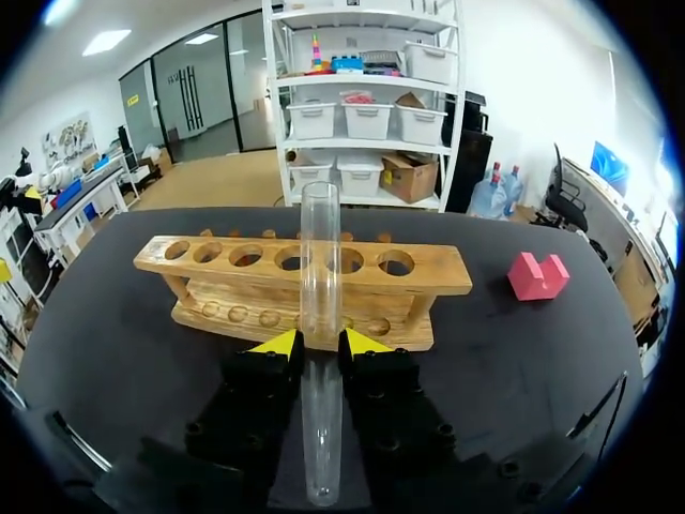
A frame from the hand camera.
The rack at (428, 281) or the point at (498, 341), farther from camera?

point at (498, 341)

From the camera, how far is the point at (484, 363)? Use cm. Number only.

14.4

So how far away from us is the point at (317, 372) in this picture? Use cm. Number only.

9.2

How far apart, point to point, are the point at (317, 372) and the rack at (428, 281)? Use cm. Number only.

7.4

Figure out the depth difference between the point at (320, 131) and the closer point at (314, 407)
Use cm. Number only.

118.6

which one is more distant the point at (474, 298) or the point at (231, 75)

point at (231, 75)

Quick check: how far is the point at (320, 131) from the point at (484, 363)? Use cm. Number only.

140.7

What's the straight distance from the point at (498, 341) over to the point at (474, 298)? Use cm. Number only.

5.5

